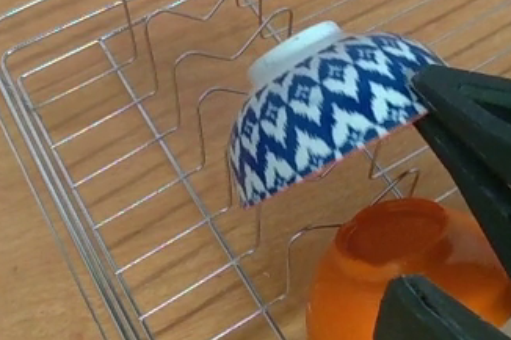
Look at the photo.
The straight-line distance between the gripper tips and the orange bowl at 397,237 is 22 cm.
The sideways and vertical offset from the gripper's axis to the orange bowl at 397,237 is 10 cm right and 11 cm down.
